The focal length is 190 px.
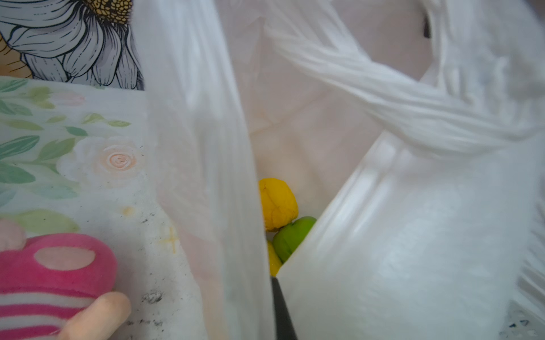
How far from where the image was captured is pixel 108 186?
24.6 centimetres

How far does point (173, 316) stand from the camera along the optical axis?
192 millimetres

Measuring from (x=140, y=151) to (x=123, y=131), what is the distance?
4.9 cm

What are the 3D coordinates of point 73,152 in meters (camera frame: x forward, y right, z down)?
(0.256, -0.260, -0.035)

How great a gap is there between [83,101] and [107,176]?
0.529 feet

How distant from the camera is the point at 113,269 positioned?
0.152 metres

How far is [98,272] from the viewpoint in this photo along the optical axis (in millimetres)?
142

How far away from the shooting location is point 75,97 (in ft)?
1.027

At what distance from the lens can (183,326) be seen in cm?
19.0

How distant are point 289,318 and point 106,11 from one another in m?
0.496

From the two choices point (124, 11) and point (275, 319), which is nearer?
point (275, 319)

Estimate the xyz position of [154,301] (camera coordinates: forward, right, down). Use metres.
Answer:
(0.193, -0.115, 0.115)

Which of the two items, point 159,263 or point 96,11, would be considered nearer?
point 159,263

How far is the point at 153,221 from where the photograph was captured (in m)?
0.240

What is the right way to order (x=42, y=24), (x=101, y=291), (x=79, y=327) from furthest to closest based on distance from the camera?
(x=42, y=24) → (x=101, y=291) → (x=79, y=327)

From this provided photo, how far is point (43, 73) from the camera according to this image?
0.344m

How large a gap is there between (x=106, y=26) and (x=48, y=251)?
0.388 metres
